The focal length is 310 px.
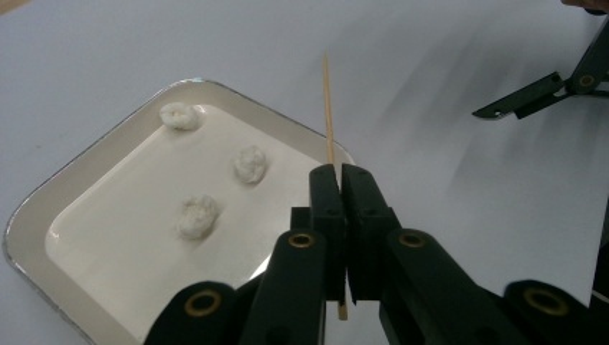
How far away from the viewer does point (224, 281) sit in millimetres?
163

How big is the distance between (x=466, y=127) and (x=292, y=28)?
0.173 m

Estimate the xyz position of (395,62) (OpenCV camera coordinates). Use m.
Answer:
(0.075, -0.091, 0.258)

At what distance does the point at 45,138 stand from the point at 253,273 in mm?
180

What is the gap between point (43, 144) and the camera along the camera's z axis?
213 mm

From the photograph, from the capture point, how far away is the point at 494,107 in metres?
0.166

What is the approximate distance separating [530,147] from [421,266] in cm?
20.1

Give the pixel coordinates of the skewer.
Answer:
[328,108]

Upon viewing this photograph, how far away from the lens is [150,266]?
16.7cm

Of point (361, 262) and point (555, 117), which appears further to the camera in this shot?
point (555, 117)

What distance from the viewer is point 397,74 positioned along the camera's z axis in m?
0.250

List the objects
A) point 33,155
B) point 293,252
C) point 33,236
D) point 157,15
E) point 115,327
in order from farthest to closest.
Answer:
point 157,15
point 33,155
point 33,236
point 115,327
point 293,252

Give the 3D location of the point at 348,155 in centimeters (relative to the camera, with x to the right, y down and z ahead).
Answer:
(2.6, -1.0, 18.7)

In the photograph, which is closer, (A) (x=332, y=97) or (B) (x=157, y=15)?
(A) (x=332, y=97)

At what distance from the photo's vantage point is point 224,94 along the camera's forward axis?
21.7 cm

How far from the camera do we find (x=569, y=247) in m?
0.173

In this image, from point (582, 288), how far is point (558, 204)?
49 millimetres

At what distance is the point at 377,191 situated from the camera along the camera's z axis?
0.284ft
